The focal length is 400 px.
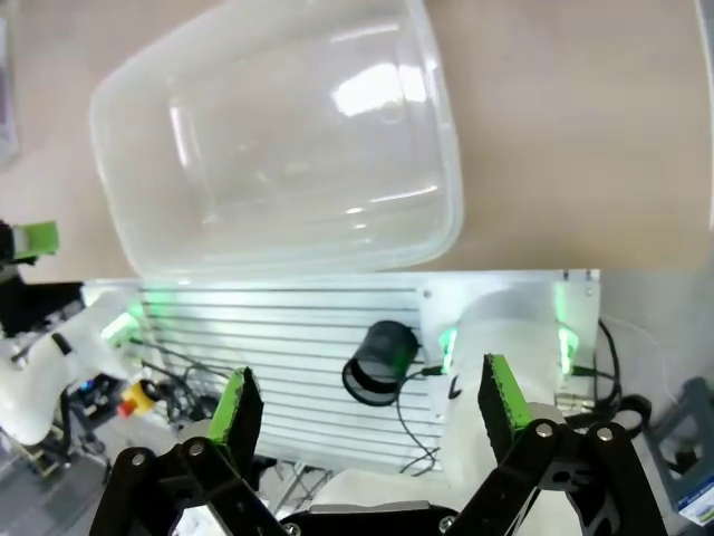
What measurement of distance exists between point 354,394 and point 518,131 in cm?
38.9

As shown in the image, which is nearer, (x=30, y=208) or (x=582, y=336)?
(x=582, y=336)

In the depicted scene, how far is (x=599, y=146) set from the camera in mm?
277

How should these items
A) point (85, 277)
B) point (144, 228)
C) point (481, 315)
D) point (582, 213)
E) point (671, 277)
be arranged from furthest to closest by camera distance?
point (671, 277)
point (85, 277)
point (481, 315)
point (144, 228)
point (582, 213)

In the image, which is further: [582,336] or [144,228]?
[582,336]

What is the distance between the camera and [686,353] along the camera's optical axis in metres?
1.008

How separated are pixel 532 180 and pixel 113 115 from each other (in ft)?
1.301

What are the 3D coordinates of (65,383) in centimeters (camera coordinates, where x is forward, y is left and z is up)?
(63.5, 57.6, -21.0)

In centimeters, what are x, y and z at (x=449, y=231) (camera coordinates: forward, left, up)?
(25.1, -5.8, 2.8)

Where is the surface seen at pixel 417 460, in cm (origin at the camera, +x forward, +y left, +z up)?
(68.3, -11.0, -33.4)

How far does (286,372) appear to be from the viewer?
703 mm

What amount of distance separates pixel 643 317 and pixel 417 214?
3.571 feet

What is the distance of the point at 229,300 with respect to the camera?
26.95 inches

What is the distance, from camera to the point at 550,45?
0.851ft

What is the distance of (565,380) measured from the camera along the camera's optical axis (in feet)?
1.512

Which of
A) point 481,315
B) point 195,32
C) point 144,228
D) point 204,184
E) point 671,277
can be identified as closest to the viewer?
point 195,32

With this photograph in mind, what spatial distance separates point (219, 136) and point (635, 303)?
1.202 m

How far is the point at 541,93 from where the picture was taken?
0.278 meters

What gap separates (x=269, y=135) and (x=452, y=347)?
32.9 cm

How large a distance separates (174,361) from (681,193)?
0.899 meters

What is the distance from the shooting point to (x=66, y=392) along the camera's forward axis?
2.094 feet

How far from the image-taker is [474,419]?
33.1 cm
